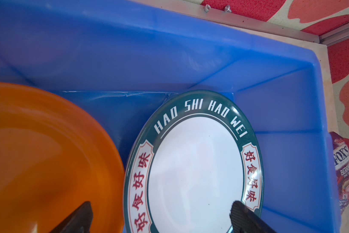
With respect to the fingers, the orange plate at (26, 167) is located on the left.
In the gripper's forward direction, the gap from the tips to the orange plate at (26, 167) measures 2 cm.
